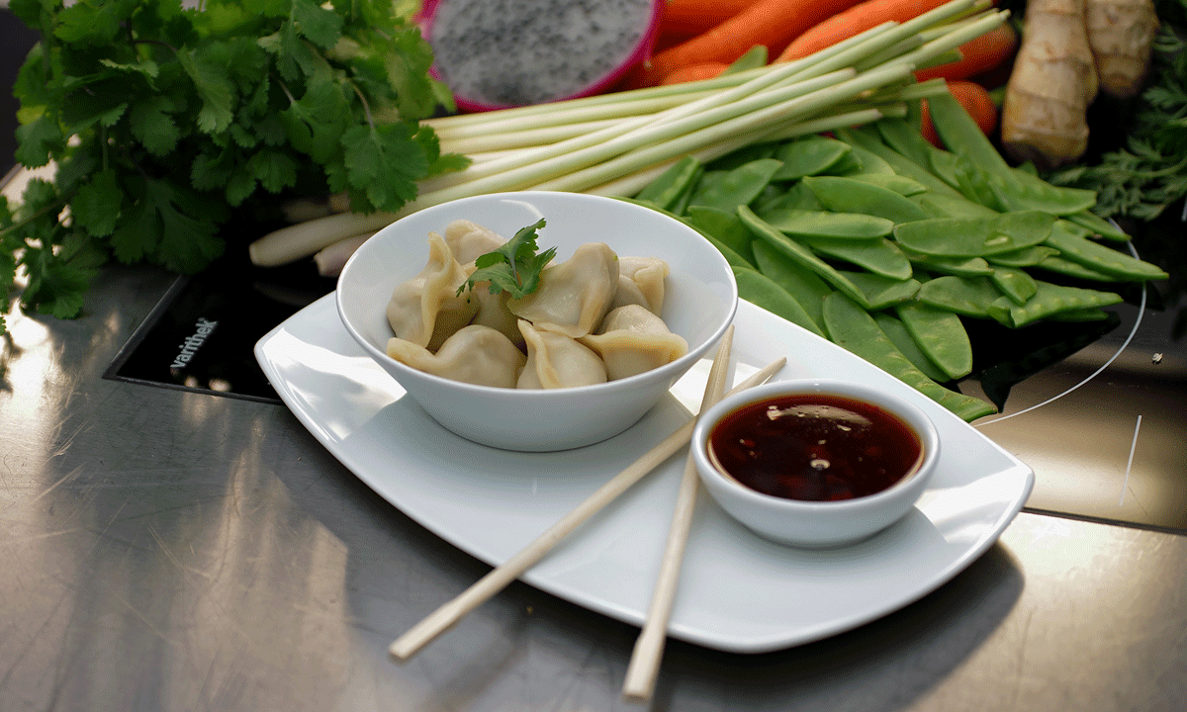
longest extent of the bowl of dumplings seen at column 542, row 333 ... 13.7 centimetres.
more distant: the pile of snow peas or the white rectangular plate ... The pile of snow peas.
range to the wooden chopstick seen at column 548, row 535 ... 31.8 centimetres.
